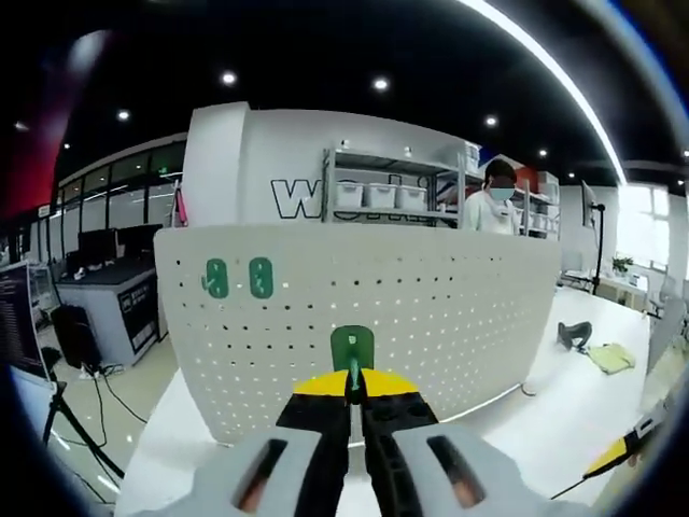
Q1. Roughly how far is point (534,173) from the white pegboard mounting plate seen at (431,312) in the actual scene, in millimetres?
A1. 5252 mm

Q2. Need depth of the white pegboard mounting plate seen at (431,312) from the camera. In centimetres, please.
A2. 28.4 cm

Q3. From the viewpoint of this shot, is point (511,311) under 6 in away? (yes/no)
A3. No

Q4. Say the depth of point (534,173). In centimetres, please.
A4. 334.9 cm

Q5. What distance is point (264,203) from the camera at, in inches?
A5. 96.3 in

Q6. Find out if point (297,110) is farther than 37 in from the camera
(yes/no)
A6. Yes

